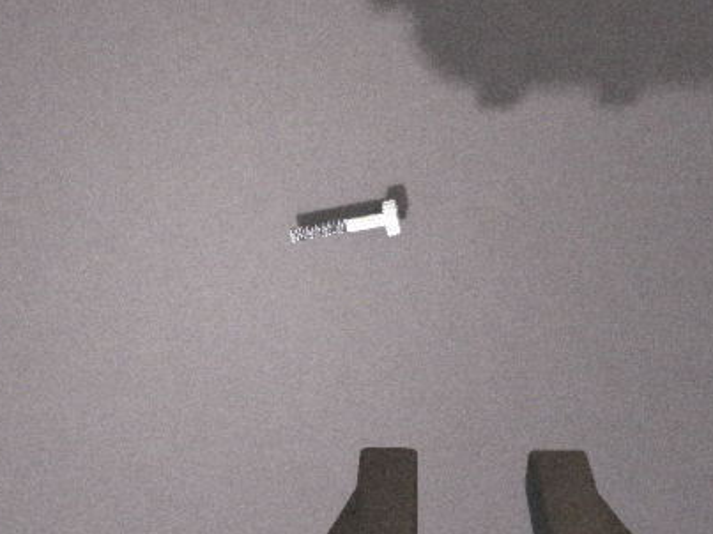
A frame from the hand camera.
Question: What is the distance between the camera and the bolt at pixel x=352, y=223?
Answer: It's about 18.3 cm away.

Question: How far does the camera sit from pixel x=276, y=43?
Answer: Looks like 16.9 cm.

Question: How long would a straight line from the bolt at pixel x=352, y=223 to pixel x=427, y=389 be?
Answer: roughly 6.6 cm

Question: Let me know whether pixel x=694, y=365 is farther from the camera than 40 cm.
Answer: No.

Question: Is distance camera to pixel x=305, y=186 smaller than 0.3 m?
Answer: Yes.

